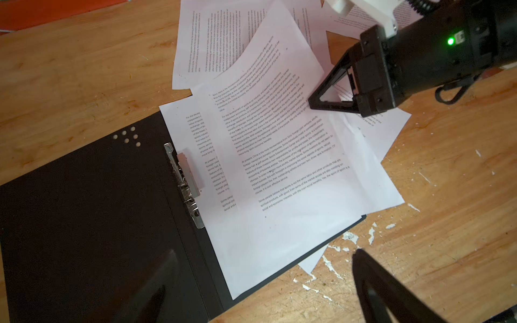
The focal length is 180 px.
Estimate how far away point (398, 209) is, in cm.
27.4
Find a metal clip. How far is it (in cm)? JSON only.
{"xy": [189, 201], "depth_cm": 27.7}
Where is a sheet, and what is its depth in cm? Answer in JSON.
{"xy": [219, 25], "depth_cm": 37.3}
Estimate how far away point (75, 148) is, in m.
0.302
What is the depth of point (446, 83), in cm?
15.7
